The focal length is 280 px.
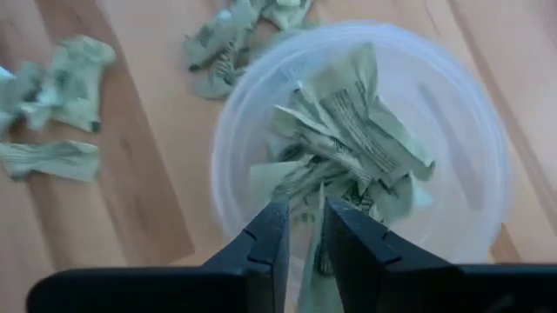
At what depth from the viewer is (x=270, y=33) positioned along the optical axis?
0.19 metres

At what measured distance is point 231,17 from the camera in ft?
0.57

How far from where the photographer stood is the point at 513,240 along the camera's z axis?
18.4 centimetres

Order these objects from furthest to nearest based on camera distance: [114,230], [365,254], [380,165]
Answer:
[114,230] → [380,165] → [365,254]

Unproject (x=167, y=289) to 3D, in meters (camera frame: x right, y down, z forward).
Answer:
(-0.015, 0.017, 0.036)

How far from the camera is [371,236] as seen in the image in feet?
0.23

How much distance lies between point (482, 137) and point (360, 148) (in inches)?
4.66

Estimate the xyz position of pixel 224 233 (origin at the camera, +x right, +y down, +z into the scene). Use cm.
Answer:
(-3.7, 4.8, 17.9)

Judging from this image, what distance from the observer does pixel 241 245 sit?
68mm

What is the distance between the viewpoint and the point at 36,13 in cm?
19.4

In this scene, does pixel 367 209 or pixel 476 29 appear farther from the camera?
pixel 476 29

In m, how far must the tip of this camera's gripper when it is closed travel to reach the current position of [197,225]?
0.10

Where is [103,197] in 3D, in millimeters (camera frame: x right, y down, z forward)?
(-118, 27, 184)

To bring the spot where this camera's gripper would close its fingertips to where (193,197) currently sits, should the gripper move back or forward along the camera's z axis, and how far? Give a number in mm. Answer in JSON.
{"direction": "forward", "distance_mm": 76}

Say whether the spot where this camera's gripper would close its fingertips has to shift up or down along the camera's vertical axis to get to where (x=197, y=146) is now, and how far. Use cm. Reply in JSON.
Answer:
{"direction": "up", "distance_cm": 2.6}

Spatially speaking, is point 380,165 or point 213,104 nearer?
point 380,165

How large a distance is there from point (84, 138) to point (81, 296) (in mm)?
188

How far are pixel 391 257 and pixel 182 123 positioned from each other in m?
0.16

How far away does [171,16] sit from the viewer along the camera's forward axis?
0.638ft

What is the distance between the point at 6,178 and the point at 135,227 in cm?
9.2

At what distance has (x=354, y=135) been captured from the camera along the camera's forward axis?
14.0 cm

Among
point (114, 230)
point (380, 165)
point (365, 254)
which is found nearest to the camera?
point (365, 254)

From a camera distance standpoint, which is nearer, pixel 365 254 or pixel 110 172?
pixel 365 254

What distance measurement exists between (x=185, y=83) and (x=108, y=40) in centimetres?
6.3

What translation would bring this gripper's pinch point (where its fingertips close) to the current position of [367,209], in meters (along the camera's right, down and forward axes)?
(0.031, 0.007, 0.029)

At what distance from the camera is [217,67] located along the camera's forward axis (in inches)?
7.33

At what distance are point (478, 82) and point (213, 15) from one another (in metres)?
0.19
